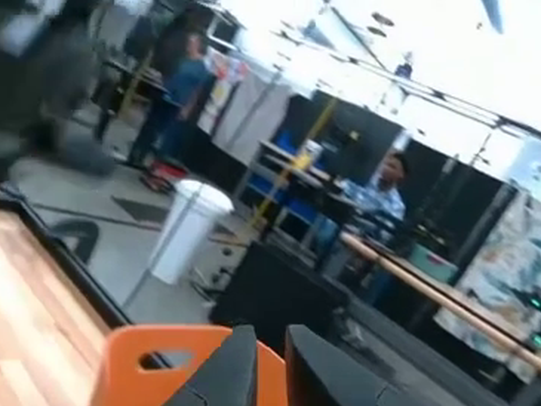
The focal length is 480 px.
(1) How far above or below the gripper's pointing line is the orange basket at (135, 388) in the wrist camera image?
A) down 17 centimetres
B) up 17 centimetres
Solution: A
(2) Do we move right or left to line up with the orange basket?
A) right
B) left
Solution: B
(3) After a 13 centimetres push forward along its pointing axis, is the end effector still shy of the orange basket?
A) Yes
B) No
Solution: A
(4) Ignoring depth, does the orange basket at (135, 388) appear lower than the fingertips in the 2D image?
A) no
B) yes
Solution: B
